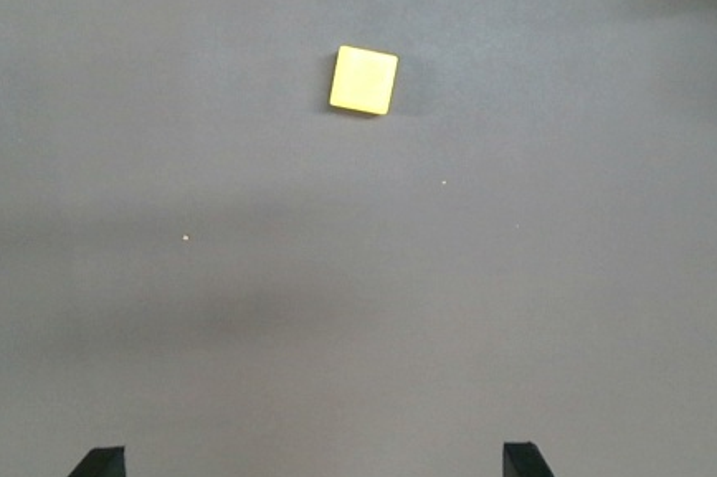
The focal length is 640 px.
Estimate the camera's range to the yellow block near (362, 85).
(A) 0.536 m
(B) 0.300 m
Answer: (A)
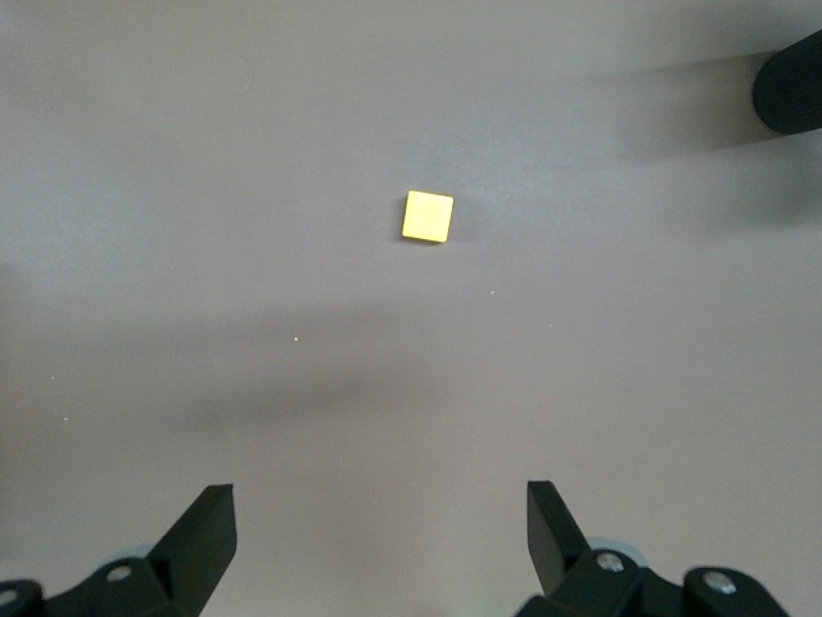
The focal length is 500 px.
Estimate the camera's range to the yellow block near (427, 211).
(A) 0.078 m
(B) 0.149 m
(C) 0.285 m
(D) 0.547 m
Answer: (D)
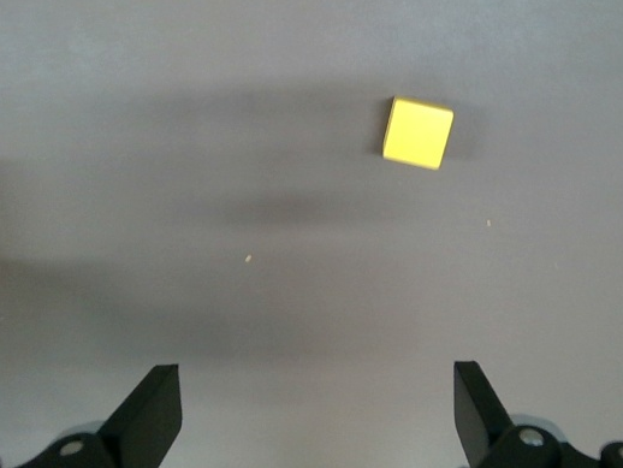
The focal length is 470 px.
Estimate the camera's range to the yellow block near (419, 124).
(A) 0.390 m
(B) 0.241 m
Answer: (A)
